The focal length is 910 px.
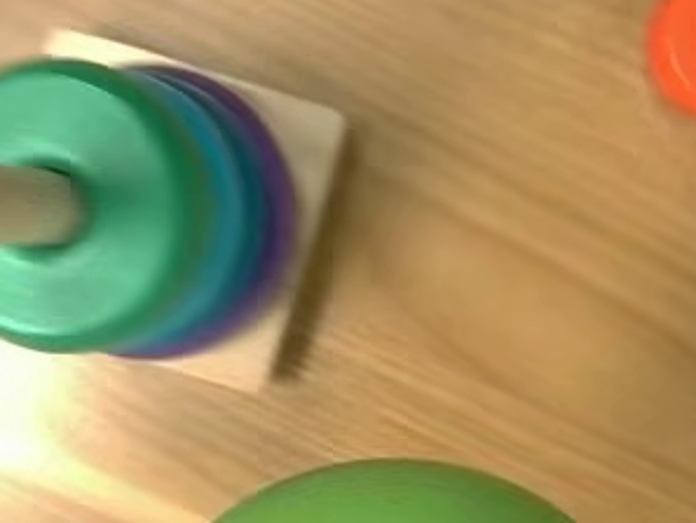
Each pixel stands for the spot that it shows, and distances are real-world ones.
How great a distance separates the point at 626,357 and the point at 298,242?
0.346 ft

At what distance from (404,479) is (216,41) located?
0.213m

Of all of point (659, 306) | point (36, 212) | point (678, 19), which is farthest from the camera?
point (659, 306)

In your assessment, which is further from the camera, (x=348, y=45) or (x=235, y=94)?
(x=348, y=45)

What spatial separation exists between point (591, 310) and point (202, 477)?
0.130 metres

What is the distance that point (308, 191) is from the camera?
25.7 cm

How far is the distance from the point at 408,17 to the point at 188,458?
149 mm

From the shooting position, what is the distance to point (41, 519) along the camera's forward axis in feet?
0.935

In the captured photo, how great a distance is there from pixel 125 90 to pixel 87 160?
1.6 cm

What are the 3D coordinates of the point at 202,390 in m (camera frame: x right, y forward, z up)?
(-0.044, 0.280, -0.040)

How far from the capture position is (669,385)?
272 mm

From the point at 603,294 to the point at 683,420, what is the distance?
0.047m

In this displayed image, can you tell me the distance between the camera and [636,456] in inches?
10.79

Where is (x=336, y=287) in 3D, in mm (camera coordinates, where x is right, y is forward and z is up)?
(-3, 276, -8)

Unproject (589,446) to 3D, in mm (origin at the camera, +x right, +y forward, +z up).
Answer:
(74, 275, -57)

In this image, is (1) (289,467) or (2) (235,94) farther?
(1) (289,467)

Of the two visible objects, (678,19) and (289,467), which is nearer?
(678,19)

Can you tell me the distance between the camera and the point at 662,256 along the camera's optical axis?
0.887 ft

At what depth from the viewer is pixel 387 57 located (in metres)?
0.272

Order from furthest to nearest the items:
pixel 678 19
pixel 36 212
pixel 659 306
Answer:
pixel 659 306 → pixel 678 19 → pixel 36 212

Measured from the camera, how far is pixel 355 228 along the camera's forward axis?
27.5 centimetres

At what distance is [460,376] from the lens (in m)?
0.276

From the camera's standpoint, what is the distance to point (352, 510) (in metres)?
0.079
